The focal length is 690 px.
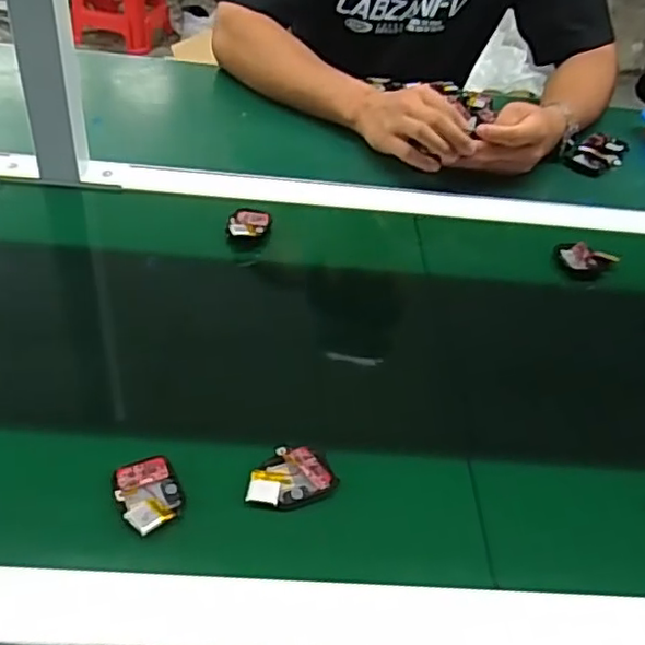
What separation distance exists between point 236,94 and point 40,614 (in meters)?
0.697

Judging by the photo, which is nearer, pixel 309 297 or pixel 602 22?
pixel 602 22

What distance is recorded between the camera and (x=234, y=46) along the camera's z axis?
871mm

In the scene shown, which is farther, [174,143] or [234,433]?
[174,143]

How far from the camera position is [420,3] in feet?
3.093

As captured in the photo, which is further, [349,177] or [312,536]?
[349,177]

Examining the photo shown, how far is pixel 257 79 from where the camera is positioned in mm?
865

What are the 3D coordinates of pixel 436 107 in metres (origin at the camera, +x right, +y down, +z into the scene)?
(0.117, -0.221, 0.704)

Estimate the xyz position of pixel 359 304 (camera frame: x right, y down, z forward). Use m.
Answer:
(0.068, -0.034, 1.278)

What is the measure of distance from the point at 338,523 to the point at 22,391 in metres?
0.547

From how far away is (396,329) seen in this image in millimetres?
1273

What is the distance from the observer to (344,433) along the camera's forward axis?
124.8cm

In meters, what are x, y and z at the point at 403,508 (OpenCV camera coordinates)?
(0.052, 0.120, 0.442)

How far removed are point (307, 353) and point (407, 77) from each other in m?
0.487

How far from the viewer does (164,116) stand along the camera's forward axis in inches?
67.52

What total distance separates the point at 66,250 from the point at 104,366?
0.612 ft

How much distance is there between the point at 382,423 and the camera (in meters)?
1.280

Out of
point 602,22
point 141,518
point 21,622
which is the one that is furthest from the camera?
point 602,22

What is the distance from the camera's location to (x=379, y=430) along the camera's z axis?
1.279 metres

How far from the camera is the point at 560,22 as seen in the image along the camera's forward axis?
90.2 centimetres

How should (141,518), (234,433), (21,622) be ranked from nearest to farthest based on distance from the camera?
(21,622) → (141,518) → (234,433)

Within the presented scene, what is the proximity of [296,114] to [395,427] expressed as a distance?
66.1 centimetres

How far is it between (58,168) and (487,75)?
1826 millimetres
